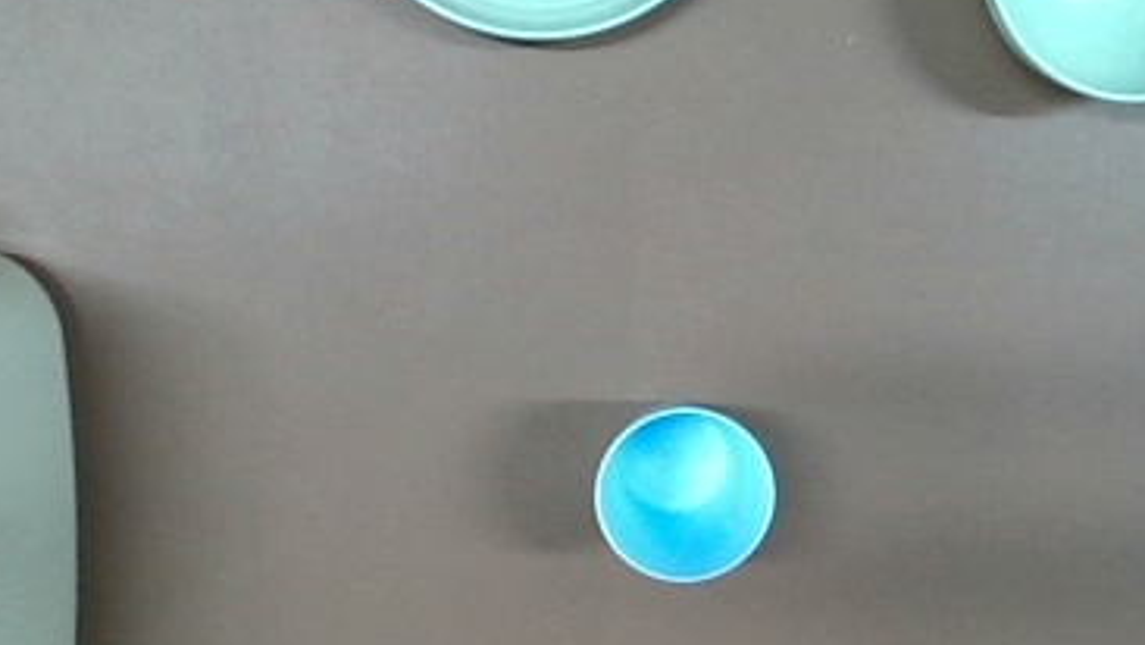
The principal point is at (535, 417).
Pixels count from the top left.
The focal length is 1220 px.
Output the position of the blue cup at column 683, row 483 relative to the camera: x, y, z in mm, axes x right, y down, z forward.
Answer: (73, 33, 598)
